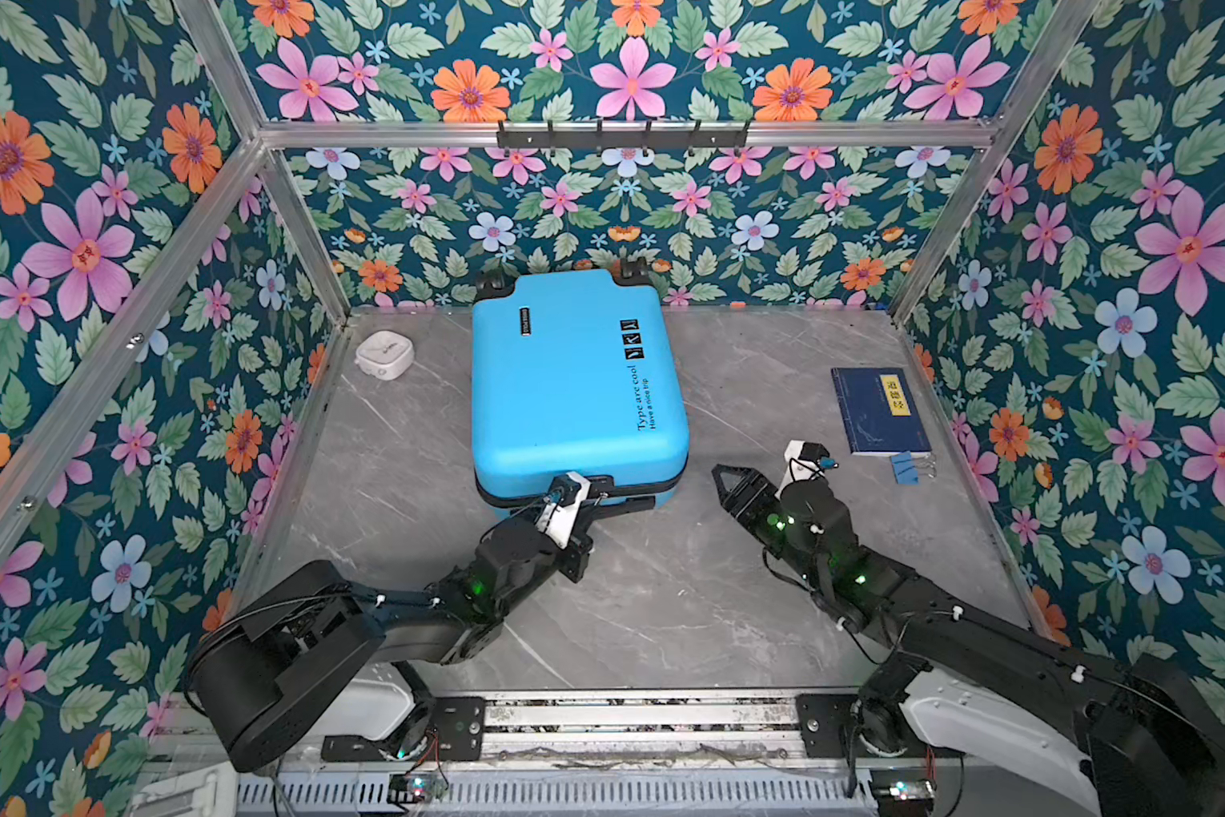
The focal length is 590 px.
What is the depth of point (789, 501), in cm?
64.6
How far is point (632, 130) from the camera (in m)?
0.949
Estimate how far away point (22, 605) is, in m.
0.587
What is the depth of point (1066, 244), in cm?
83.9
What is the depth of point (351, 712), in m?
0.549
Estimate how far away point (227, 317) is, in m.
0.909
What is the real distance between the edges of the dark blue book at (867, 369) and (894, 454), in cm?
16.9
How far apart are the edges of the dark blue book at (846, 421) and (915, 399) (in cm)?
13.2
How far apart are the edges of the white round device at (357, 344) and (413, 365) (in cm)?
12.3
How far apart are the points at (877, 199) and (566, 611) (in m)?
0.884
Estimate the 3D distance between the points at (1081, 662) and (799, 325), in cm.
80.1
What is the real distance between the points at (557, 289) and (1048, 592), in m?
0.879
